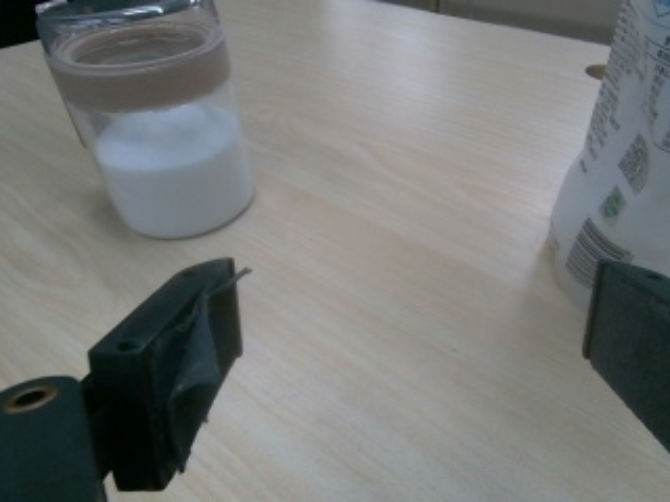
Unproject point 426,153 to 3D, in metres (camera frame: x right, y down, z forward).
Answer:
(0.064, -0.068, 0.315)

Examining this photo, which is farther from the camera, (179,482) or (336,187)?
(336,187)

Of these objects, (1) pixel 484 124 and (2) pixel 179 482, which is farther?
(1) pixel 484 124

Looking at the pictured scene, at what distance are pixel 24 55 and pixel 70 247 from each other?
37.7 centimetres

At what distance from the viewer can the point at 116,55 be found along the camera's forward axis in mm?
219

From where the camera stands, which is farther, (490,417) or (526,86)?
(526,86)

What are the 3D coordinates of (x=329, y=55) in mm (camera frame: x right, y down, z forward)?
(-4, -203, 472)

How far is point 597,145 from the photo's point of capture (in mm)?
188

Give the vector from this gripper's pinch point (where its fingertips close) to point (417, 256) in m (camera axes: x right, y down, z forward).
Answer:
(0.026, -0.004, 0.123)

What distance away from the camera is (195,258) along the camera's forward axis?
24.4 cm

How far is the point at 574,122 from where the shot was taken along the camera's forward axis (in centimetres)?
33.9

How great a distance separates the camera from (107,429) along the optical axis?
67 mm

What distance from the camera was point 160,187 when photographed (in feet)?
0.77

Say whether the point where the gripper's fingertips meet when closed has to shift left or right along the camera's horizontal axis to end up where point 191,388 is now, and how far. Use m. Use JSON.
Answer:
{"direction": "left", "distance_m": 0.041}

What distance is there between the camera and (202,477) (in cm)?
15.6

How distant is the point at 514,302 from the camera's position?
206 mm

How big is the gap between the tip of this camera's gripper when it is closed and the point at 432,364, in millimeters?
83

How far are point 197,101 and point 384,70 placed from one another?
10.43 inches

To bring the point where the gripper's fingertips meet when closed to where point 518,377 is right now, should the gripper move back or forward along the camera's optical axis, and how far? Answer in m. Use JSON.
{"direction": "forward", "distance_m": 0.061}

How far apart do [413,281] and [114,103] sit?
0.510 feet

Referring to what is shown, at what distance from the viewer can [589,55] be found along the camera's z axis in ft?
1.45

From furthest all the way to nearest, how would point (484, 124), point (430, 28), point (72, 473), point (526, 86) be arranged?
point (430, 28) → point (526, 86) → point (484, 124) → point (72, 473)

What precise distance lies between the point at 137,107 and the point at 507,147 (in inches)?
9.34

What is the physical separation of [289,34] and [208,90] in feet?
1.17

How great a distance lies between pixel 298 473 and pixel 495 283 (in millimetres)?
125

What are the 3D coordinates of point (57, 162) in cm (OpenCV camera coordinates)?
(-19.3, -6.2, 33.3)

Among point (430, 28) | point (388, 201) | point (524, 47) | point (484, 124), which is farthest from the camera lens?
point (430, 28)
